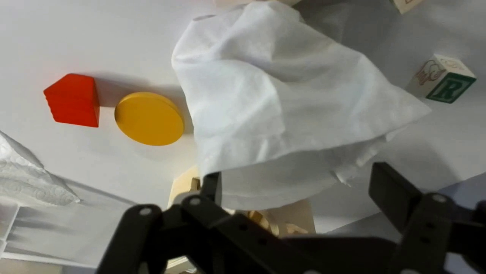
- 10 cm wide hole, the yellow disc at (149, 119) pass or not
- Yes
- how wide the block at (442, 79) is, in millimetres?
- 46 mm
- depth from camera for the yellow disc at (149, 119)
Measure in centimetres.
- 29 cm
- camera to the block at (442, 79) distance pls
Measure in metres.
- 0.24 m
